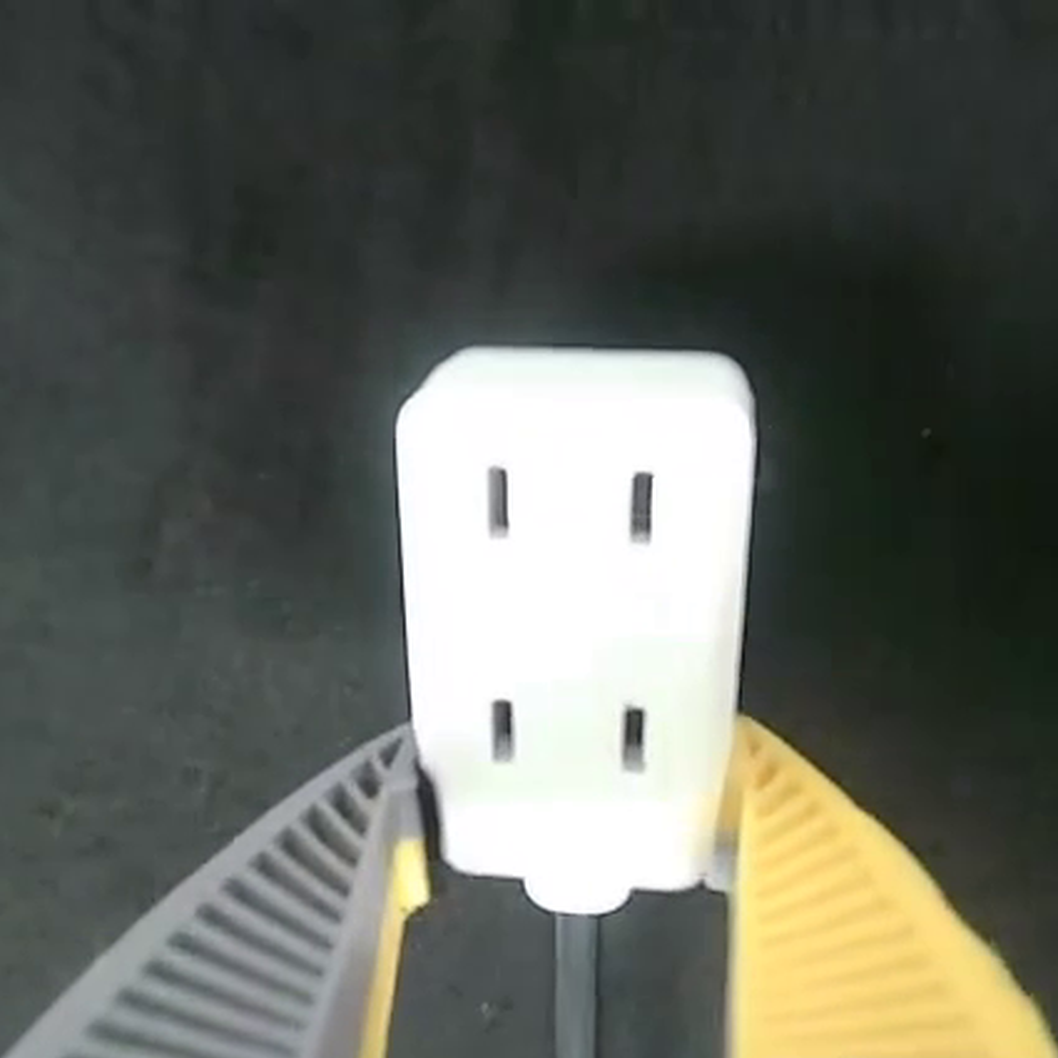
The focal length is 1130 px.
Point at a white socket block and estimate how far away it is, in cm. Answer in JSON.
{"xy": [571, 479], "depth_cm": 10.3}
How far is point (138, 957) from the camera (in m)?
0.090
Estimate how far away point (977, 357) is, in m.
0.126
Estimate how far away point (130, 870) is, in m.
0.161
